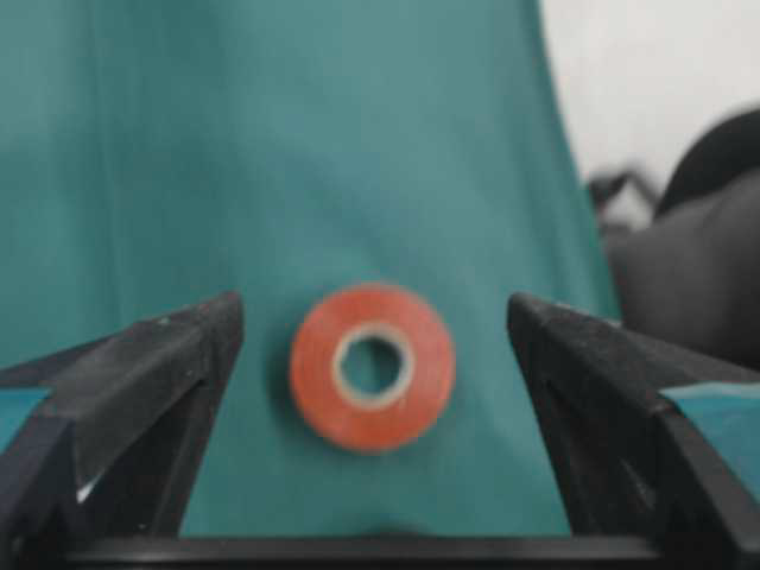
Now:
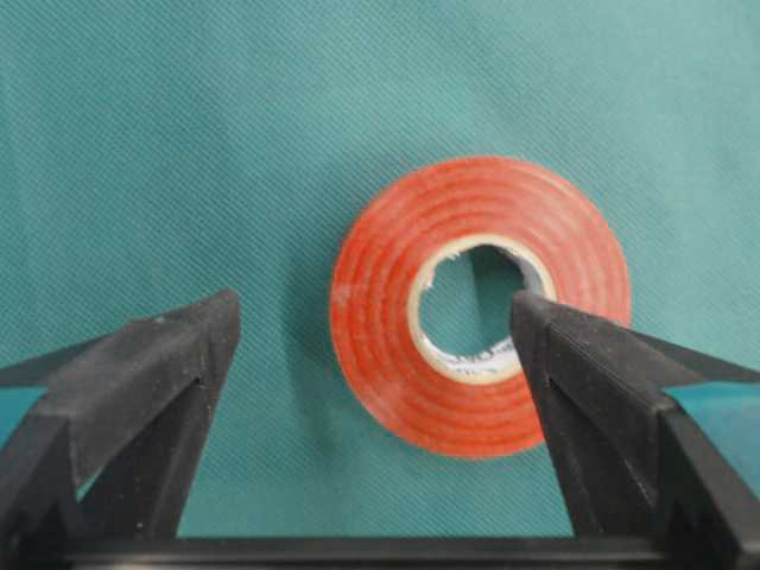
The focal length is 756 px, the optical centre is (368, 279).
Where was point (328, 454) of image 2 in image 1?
[290, 460]
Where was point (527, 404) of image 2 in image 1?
[408, 416]
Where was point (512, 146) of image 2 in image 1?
[391, 280]
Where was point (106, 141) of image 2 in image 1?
[165, 280]
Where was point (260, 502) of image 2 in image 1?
[249, 492]
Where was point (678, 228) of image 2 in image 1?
[488, 324]
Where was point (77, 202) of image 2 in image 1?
[147, 313]
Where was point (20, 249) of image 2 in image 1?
hidden
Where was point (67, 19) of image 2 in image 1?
[146, 215]
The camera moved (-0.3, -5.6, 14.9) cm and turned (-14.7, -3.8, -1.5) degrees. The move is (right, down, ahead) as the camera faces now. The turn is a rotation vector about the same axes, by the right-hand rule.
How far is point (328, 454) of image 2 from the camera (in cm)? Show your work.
Match in image 1: (290, 460)
Lens distortion: small
Corrected for the turn = (290, 460) rotated by (14.7, 3.8, 1.5) degrees = (340, 261)
Parallax in y = 261 - 454 = -193 px
Pixels from centre = 261 - 279 = -18 px
Depth = (focal length * move down - pixels from centre * move ahead) / parallax = (756 * (-5.6) - (-18) * 14.9) / (-193) = (-4233.6 - (-268.2)) / (-193) = -3965.4 / (-193) = 20.5 cm
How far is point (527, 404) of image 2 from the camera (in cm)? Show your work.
Match in image 1: (408, 416)
Lens distortion: small
Corrected for the turn = (408, 416) rotated by (14.7, 3.8, 1.5) degrees = (457, 222)
Parallax in y = 222 - 404 = -182 px
Pixels from centre = 222 - 279 = -57 px
Depth = (focal length * move down - pixels from centre * move ahead) / parallax = (756 * (-5.6) - (-57) * 14.9) / (-182) = (-4233.6 - (-849.3)) / (-182) = -3384.3 / (-182) = 18.6 cm
